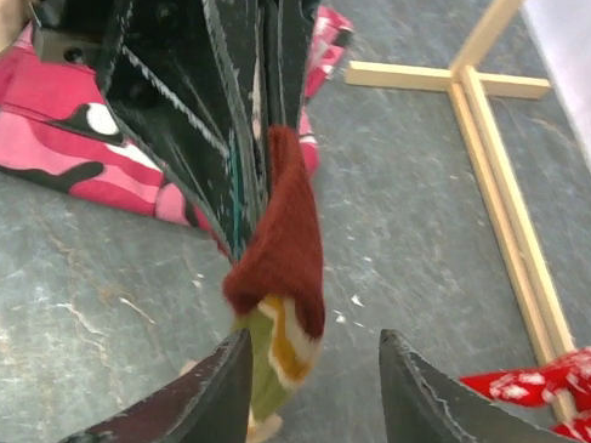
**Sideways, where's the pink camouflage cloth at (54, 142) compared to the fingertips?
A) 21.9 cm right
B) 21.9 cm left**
B

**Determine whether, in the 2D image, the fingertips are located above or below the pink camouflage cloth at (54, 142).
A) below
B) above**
A

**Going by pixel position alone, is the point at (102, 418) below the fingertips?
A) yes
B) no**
A

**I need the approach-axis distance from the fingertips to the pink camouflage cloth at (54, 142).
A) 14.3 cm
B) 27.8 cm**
B

